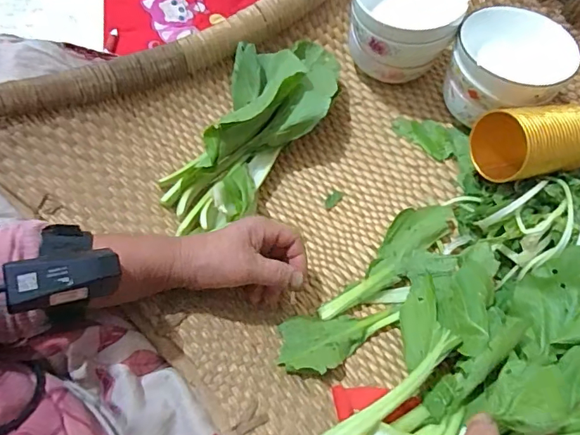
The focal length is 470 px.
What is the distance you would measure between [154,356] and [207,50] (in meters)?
0.335

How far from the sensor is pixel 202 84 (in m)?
0.541

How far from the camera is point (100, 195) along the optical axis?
450 mm

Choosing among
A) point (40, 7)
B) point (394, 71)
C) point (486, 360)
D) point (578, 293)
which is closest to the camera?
point (486, 360)

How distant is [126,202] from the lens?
460 mm

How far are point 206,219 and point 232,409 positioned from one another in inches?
6.81

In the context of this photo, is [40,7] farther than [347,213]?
Yes

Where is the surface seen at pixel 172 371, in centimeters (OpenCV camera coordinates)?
(-9.8, 12.8, 39.6)

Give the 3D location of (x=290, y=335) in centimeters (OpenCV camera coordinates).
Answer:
(0.0, 10.8, 43.6)

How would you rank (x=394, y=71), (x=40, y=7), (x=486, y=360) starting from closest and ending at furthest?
(x=486, y=360) < (x=394, y=71) < (x=40, y=7)

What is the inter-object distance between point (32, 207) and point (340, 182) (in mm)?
314

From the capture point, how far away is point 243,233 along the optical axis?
0.398 m

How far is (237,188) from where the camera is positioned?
0.465 metres

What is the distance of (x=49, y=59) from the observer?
0.471m

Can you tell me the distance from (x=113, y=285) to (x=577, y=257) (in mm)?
405

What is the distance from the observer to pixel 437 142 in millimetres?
566

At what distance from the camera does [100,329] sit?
0.385 m

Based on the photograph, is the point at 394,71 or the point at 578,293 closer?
the point at 578,293

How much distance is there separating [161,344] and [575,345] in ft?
1.122

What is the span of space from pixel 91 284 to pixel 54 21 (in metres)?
0.521

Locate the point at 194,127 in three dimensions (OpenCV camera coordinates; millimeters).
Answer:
(-110, -104, 534)

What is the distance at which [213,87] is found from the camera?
0.550m

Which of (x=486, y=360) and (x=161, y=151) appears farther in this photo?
(x=161, y=151)
